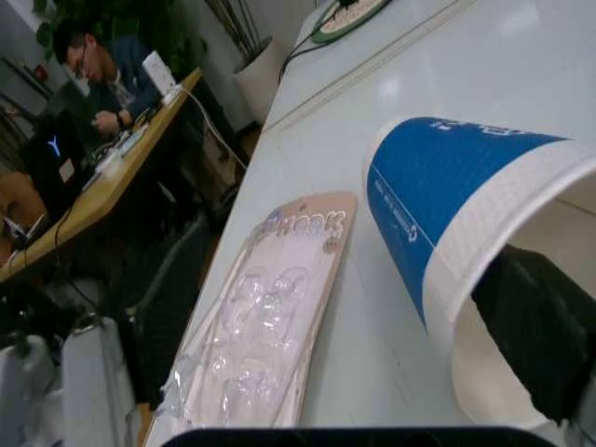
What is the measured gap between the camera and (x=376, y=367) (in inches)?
6.56

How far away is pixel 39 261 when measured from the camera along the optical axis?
1208 millimetres

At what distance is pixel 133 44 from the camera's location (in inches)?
67.39

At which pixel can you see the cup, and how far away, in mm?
[447, 205], 108 mm

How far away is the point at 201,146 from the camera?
2.05 metres

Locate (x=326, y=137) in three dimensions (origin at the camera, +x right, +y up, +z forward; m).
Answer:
(0.035, 0.071, 0.338)

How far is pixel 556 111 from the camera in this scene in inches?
7.61

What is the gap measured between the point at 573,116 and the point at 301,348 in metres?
0.20

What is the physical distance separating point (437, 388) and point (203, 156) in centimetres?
210.2

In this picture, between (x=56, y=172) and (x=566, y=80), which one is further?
(x=56, y=172)

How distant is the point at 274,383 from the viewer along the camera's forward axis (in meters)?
0.20

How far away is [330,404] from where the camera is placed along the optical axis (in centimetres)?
17.0

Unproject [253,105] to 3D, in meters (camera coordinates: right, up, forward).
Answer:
(-0.308, 0.642, 2.213)

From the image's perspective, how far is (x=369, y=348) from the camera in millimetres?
175

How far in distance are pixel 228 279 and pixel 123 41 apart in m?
1.89

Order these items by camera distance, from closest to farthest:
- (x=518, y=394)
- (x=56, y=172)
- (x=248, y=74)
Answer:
(x=518, y=394)
(x=56, y=172)
(x=248, y=74)

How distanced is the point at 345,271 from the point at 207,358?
12.5 cm
